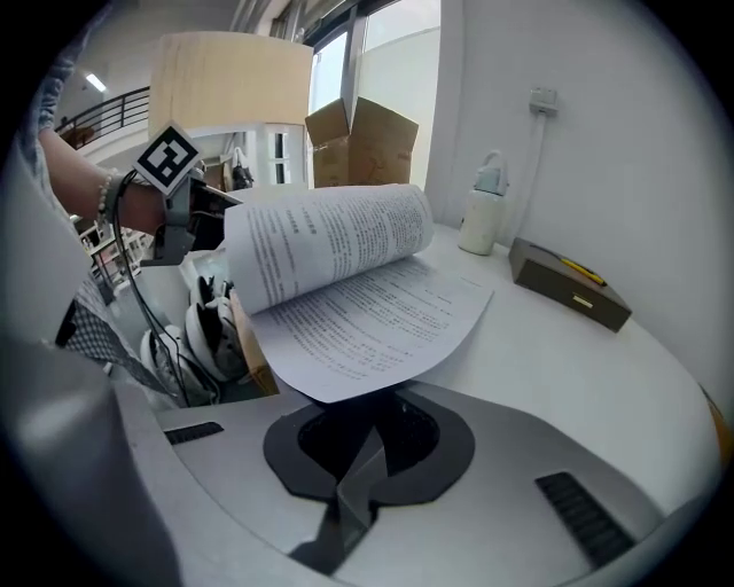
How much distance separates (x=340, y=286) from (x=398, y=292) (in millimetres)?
67

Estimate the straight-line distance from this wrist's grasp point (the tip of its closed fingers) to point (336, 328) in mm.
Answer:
52

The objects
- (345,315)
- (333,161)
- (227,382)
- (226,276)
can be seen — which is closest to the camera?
(345,315)

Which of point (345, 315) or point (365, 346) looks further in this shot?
point (345, 315)

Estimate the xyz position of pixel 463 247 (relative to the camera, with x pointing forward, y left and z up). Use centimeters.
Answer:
(35.5, -20.1, 10.0)

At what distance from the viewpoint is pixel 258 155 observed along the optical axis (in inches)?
33.92

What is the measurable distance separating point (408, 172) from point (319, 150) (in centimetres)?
38.7

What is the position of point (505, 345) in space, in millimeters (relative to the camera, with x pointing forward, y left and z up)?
(139, -125, -51)

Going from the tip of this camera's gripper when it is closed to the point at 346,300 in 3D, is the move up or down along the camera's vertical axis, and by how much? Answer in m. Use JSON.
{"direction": "up", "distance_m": 0.044}

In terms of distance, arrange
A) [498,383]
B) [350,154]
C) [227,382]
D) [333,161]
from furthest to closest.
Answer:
[227,382]
[333,161]
[350,154]
[498,383]

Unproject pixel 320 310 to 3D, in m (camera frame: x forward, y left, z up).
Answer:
(0.163, 0.051, -0.018)

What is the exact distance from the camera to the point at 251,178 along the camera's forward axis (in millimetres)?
2371

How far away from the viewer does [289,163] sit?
1.059m

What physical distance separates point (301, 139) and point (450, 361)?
153.9 cm

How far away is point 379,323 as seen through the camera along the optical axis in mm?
155

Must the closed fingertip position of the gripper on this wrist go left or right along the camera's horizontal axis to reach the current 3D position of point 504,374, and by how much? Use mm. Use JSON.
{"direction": "right", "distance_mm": 113}

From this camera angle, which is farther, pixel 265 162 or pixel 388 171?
pixel 265 162

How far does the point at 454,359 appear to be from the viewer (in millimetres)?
129

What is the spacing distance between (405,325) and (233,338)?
2.942 ft

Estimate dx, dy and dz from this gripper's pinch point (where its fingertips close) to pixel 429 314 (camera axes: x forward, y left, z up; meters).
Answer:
(0.063, -0.063, 0.030)

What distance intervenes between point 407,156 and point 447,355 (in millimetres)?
802

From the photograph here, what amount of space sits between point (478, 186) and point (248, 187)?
3416 mm

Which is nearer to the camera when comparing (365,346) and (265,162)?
(365,346)

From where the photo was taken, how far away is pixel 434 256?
306 millimetres

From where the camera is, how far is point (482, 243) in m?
0.327

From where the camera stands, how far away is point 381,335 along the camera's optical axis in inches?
5.67

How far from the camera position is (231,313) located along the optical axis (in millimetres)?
699
